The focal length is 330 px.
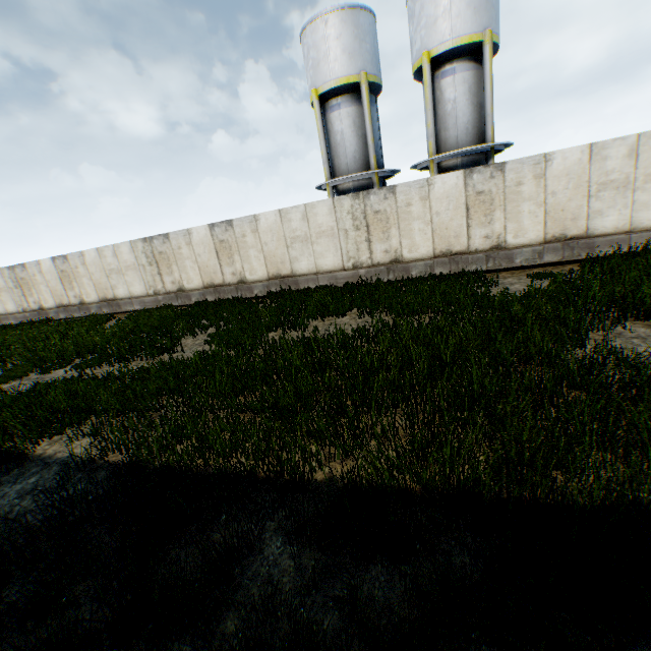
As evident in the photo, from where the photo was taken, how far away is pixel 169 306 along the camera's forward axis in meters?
17.0

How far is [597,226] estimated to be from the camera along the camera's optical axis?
10922 mm

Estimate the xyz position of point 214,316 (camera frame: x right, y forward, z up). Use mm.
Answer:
(-4264, 12461, 331)

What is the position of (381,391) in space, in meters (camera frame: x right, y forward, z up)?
(0.80, 4.59, -0.93)

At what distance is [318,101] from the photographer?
17594 mm

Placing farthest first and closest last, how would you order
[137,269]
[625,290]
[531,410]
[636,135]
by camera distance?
[137,269] > [636,135] > [625,290] > [531,410]

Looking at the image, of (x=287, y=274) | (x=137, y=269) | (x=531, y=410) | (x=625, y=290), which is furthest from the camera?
(x=137, y=269)

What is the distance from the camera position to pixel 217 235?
15.2 metres

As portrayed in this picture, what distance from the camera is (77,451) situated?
17.2ft

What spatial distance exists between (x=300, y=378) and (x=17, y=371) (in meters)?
9.92

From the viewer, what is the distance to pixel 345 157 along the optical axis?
59.7ft

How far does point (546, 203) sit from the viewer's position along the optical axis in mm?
11133

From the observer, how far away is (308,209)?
13562 mm

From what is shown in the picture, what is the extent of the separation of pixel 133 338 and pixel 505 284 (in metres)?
12.1

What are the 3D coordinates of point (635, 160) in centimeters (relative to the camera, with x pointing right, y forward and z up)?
(962, 1011, 513)

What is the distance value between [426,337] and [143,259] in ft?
52.0

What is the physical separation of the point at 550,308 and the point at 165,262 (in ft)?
53.8

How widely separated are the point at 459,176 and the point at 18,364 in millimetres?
16353

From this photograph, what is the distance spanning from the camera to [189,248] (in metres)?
15.9

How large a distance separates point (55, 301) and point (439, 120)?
24.3m

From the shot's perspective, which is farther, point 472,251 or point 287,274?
point 287,274

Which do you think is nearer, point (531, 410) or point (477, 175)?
point (531, 410)

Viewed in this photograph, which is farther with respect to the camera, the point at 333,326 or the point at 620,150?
the point at 620,150
